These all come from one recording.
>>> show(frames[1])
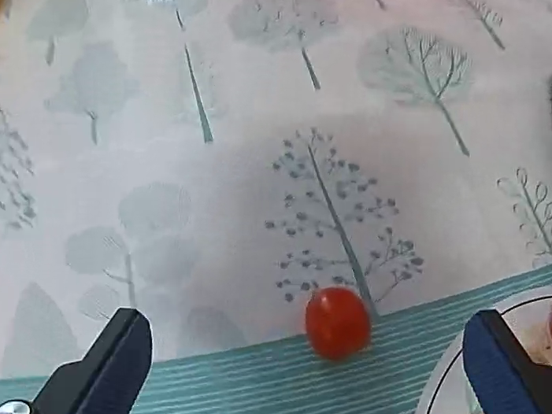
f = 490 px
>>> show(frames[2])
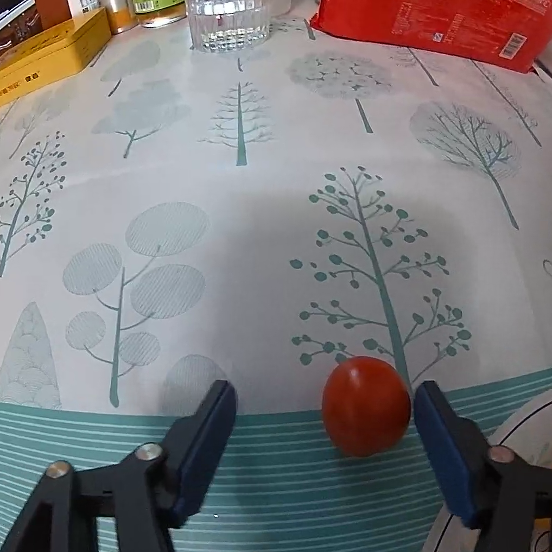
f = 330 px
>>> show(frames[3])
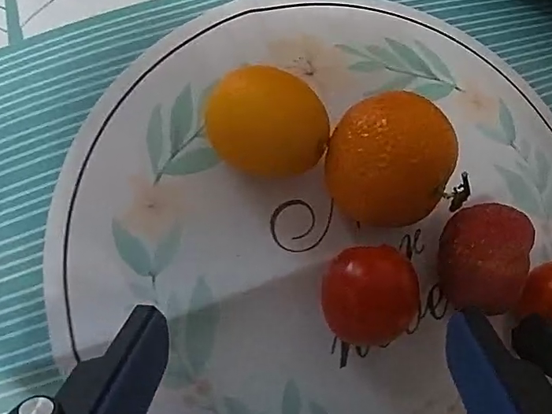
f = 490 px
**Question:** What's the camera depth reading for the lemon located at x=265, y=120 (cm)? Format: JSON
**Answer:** {"result_cm": 13.0}

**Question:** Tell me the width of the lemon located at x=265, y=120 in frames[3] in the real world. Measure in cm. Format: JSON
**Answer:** {"result_cm": 3.6}

